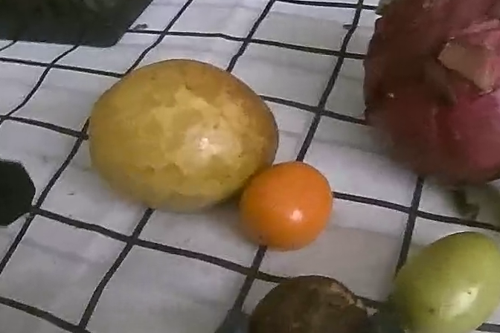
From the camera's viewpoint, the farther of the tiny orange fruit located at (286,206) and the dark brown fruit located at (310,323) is the tiny orange fruit.
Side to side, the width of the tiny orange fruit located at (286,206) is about 30 mm.
